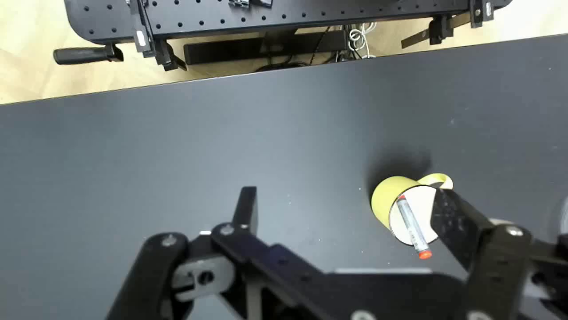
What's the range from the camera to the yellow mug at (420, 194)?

The distance between the camera and the yellow mug at (420, 194) comes out to 51.5 cm.

